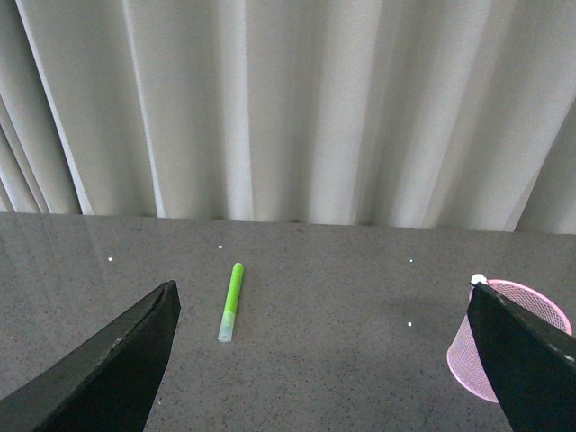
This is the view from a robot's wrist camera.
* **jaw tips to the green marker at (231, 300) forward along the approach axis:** 28 cm
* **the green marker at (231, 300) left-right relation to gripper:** left
